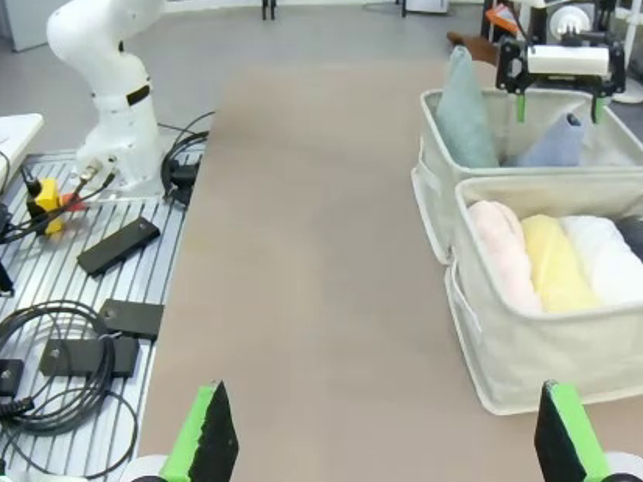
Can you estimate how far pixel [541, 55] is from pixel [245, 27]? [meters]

approximately 3.718 m

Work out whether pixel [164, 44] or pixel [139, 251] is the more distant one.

pixel [164, 44]

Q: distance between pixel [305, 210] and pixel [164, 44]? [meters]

approximately 3.371 m

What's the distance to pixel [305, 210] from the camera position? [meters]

approximately 0.795 m

